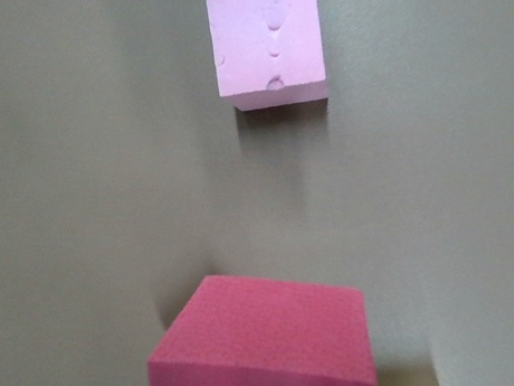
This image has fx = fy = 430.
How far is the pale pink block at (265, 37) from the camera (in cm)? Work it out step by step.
True size ≈ 5.9 cm
Opposite edges: (213, 45), (320, 29)
Size in pixels = sqrt((320 - 213)^2 + (45 - 29)^2) = 108 px
Distance from the camera = focal length * true size / size in pixels = 430 * 5.9 / 108 = 23.5 cm
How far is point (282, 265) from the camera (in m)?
0.316
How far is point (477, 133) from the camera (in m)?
0.289
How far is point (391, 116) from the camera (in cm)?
29.2
